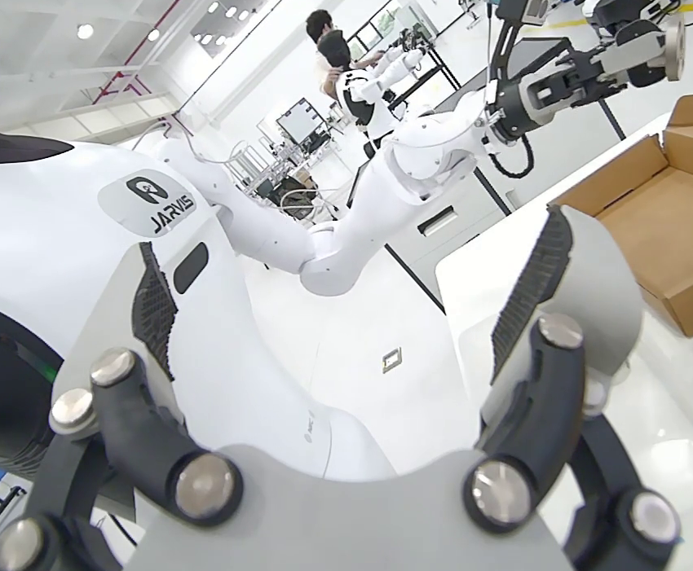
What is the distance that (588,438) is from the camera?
0.076 m

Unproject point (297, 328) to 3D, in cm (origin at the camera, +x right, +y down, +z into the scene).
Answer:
(-41.1, 34.0, 316.9)

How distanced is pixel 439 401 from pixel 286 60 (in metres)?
5.278

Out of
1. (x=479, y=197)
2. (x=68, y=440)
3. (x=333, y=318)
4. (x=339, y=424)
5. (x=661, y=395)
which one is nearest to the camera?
(x=68, y=440)

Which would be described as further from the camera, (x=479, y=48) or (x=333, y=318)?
(x=479, y=48)

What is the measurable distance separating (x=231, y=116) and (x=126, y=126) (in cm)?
146.7

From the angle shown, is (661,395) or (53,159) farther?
(661,395)

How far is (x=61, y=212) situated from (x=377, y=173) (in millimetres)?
337

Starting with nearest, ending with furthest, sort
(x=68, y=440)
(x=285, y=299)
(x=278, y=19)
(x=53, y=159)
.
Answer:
(x=68, y=440) < (x=53, y=159) < (x=285, y=299) < (x=278, y=19)

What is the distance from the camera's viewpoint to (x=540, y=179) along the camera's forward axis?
3.603 feet

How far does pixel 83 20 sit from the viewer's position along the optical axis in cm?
424.9

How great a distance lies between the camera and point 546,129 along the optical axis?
101.5cm

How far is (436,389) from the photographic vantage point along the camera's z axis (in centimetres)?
170.9

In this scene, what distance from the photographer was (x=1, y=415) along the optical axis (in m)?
0.261

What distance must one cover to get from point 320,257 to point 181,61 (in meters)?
6.573

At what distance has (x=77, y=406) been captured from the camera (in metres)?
0.075

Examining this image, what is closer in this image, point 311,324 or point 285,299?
point 311,324

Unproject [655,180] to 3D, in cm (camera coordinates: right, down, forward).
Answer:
(52.9, -17.4, 62.3)

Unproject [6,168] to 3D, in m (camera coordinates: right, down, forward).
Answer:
(-0.260, -0.087, 0.289)

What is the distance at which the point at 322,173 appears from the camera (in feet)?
13.646

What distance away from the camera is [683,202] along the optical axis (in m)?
0.554

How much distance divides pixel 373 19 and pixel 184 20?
2.837 m

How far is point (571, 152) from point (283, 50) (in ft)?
17.444
